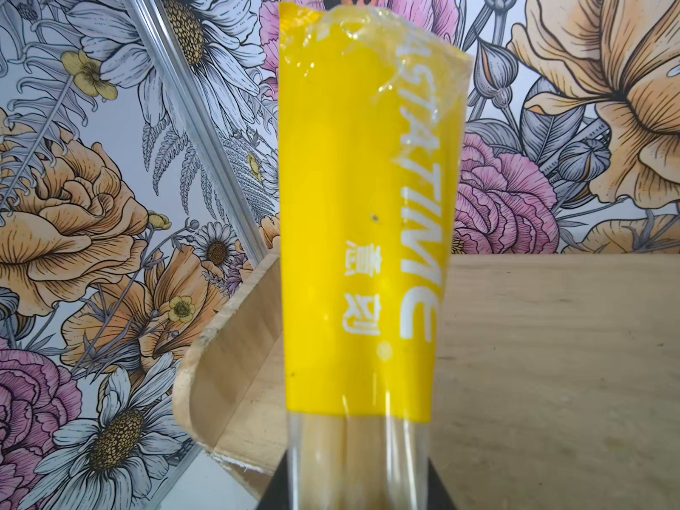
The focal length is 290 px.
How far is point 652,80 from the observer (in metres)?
0.280

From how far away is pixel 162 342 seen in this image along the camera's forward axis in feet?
2.036

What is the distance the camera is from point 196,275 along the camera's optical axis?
671 millimetres

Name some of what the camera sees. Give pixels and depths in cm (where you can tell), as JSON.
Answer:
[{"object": "pack", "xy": [360, 264]}, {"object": "shelf board", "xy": [573, 353], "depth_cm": 16.7}]

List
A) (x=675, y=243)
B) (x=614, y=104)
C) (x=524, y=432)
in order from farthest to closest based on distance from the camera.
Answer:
1. (x=675, y=243)
2. (x=614, y=104)
3. (x=524, y=432)

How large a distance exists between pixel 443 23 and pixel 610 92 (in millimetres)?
198

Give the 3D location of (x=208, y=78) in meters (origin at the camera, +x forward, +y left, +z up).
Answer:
(0.581, 0.250, 0.315)

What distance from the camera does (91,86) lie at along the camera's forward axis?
49.5cm

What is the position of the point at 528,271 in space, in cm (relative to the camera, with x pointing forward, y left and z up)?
(22.8, -15.7, -1.4)

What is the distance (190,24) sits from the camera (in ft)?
1.760

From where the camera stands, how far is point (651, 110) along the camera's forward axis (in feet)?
0.953

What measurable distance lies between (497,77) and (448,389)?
0.353 meters

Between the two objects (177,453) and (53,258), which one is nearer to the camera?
(53,258)

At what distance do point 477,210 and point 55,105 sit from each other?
2.157 feet

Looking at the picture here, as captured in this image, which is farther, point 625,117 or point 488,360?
point 625,117

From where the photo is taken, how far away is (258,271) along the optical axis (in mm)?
232

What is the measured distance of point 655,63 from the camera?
27.5 cm

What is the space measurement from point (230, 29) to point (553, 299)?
0.594 metres
